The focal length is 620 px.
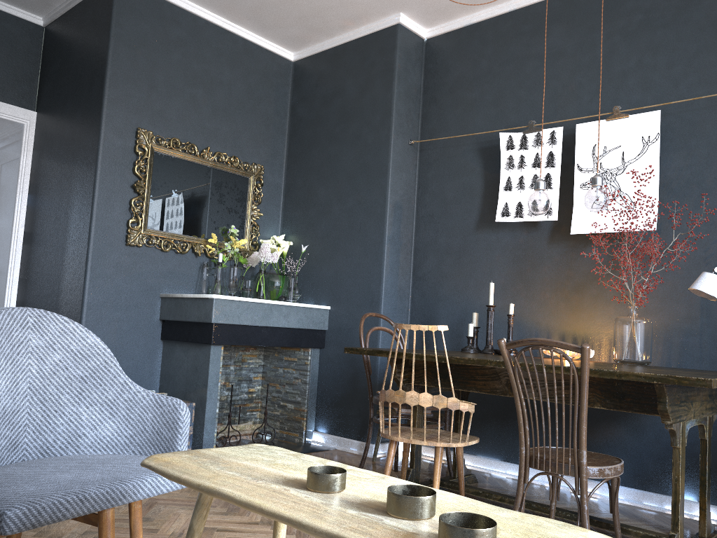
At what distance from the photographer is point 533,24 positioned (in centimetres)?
394

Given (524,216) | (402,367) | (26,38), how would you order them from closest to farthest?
(402,367), (524,216), (26,38)

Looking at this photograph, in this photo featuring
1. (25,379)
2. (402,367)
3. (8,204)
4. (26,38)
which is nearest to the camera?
(25,379)

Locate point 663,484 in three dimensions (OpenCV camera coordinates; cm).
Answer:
(155, 104, 315)

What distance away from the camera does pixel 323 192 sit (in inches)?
183

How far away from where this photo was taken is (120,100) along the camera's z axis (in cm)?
395

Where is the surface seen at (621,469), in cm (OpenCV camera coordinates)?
(92, 67, 217)

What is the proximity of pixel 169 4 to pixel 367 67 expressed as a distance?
1414 mm

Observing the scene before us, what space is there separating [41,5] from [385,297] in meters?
3.25

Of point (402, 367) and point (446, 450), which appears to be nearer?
point (402, 367)

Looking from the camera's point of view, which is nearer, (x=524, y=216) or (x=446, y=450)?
(x=446, y=450)

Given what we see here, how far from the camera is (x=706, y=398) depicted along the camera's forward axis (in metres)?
2.56

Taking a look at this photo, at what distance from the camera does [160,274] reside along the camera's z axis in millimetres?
4147

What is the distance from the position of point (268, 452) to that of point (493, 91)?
341 centimetres

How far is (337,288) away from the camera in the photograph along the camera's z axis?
4435 millimetres

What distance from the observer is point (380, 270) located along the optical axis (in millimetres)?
4177

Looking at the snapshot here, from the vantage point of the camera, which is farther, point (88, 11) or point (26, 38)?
point (26, 38)

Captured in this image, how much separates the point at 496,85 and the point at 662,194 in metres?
1.32

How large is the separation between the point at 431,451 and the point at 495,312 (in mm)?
1011

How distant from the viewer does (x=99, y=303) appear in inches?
151

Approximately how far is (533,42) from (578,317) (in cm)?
176

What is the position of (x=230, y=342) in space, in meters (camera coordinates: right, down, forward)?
(-0.79, 0.39, 3.85)

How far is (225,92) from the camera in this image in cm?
455
